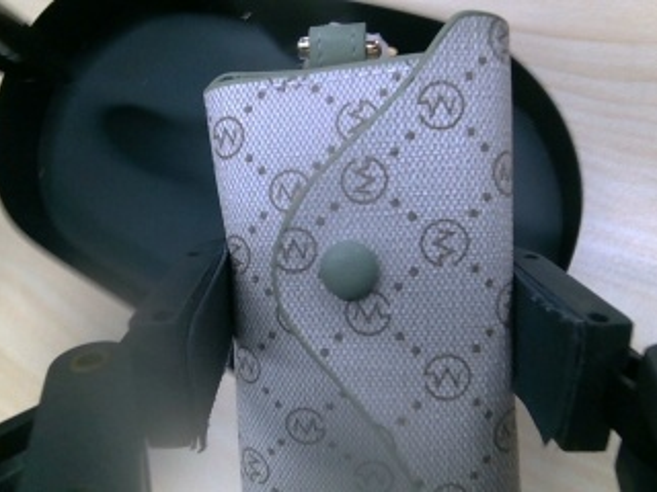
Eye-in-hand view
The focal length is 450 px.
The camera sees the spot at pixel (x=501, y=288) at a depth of 8.0 centimetres.
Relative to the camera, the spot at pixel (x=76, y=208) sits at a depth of 24.9 centimetres.
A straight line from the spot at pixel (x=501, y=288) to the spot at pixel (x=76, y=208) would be 24.4 centimetres long.
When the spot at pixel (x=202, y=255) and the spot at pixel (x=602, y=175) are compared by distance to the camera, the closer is the spot at pixel (x=202, y=255).
